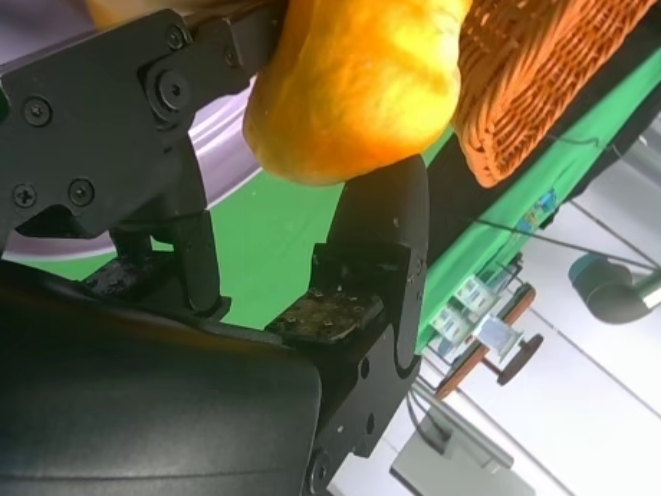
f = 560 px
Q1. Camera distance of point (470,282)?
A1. Close to 35.2 inches.

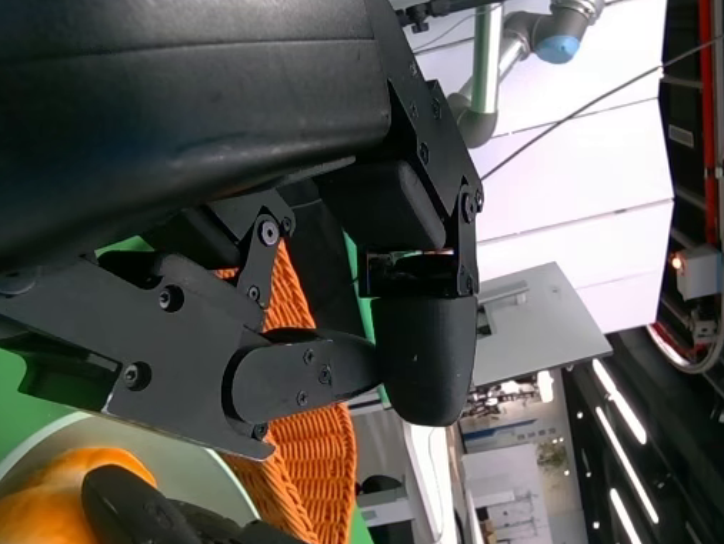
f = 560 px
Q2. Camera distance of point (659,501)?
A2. Close to 210.6 inches.

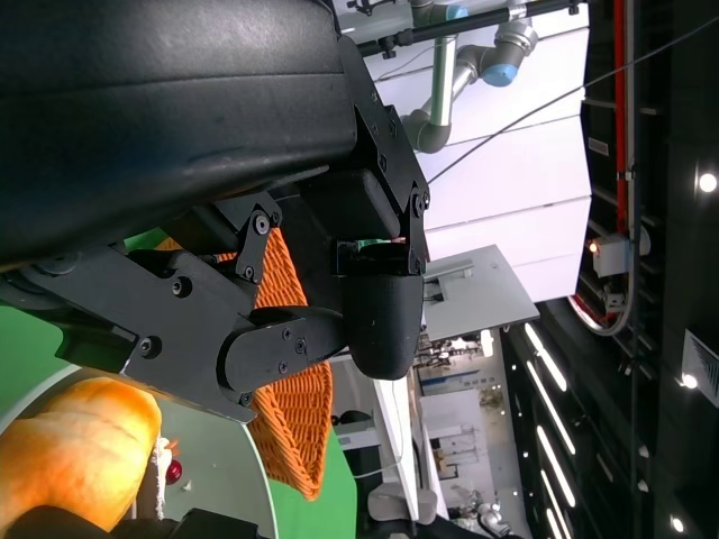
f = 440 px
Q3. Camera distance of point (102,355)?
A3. Close to 3.6 inches.

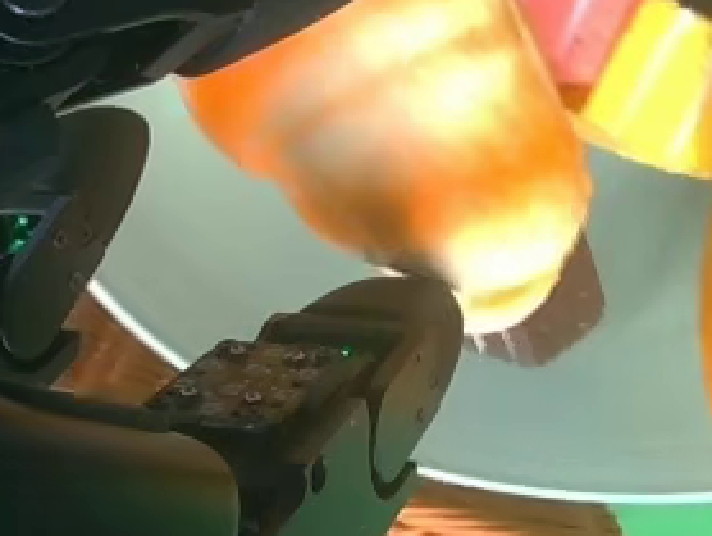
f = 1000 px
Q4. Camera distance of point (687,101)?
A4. Close to 7.5 inches.

